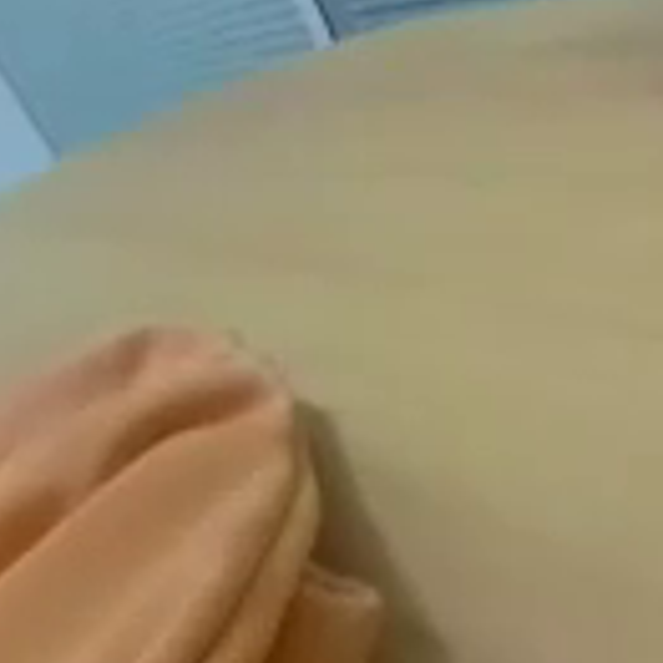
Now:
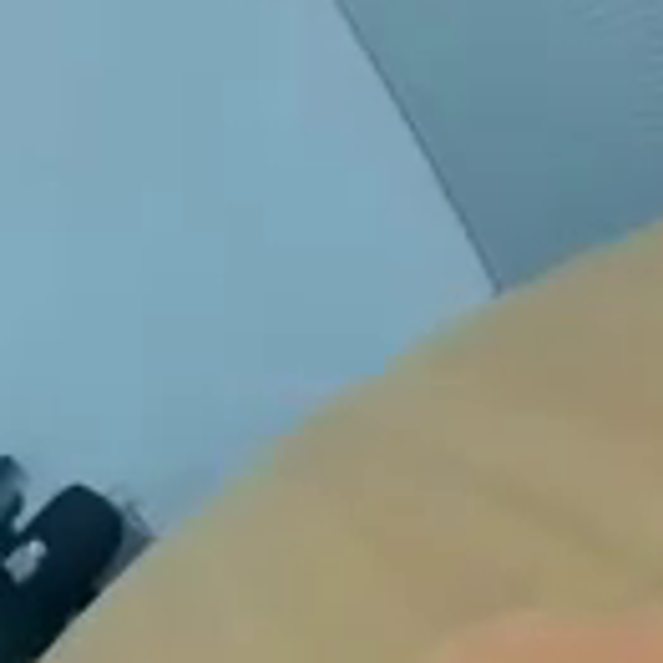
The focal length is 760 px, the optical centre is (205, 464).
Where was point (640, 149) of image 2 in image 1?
[169, 81]
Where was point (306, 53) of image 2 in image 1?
out of view
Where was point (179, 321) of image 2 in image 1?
out of view
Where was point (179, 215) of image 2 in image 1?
out of view
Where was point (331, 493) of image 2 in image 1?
out of view
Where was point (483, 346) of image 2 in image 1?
out of view
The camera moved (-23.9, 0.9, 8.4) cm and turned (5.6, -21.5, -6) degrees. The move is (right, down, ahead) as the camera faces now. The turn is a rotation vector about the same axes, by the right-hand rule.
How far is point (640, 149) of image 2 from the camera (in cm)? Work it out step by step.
Match in image 1: (169, 81)
Lens distortion: too large to triangulate
Estimated depth ≈ 103.4 cm
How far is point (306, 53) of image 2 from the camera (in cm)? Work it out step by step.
Match in image 1: out of view, so can't triangulate
Estimated depth ≈ 161.9 cm
